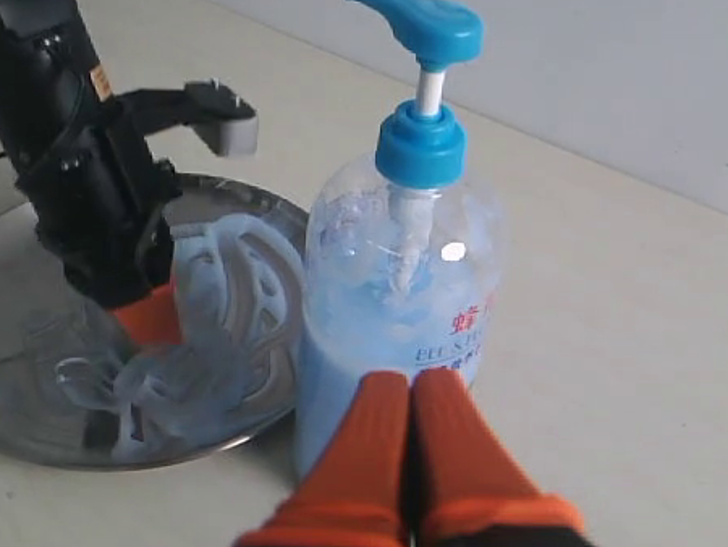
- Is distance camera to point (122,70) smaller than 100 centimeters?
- yep
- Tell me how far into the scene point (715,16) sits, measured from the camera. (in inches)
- about 23.0 inches
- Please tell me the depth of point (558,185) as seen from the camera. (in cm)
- about 67.4 centimeters
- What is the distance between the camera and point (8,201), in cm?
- about 59.0 centimeters
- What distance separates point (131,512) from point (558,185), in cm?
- about 42.8 centimeters
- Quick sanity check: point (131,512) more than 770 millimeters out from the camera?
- nope
